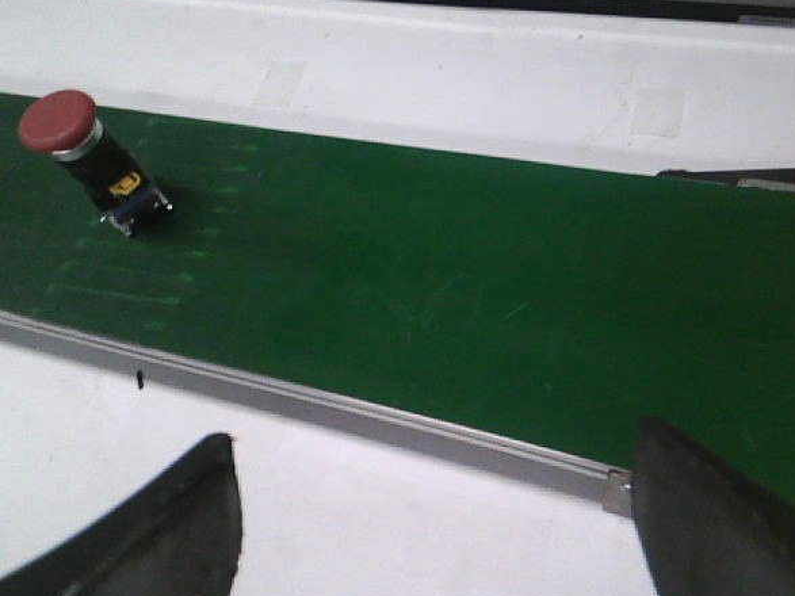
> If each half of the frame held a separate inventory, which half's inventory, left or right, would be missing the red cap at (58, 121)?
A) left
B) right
B)
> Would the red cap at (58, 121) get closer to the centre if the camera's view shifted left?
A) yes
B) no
A)
